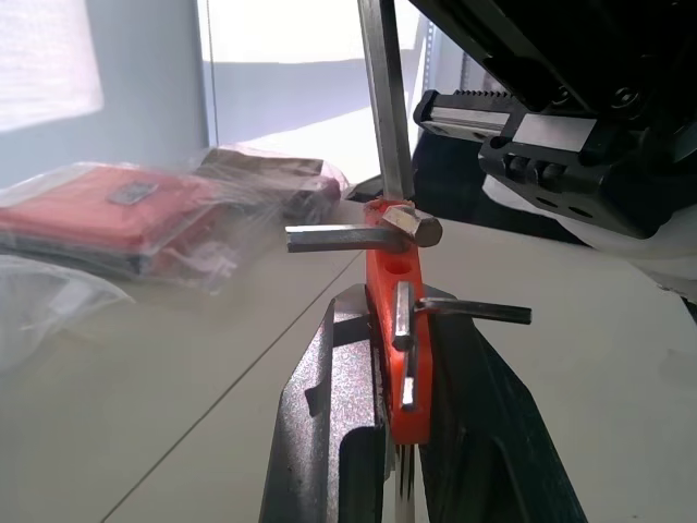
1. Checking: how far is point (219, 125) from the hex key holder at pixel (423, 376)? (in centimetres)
They're about 108.9 cm apart.
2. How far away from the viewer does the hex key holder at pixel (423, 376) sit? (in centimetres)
Around 6.8 cm.
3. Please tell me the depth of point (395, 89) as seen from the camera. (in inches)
Close to 3.6 in.
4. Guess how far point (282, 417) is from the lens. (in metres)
0.064 m, roughly.
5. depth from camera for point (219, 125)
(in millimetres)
That's 1047 mm.
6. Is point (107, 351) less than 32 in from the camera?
Yes.
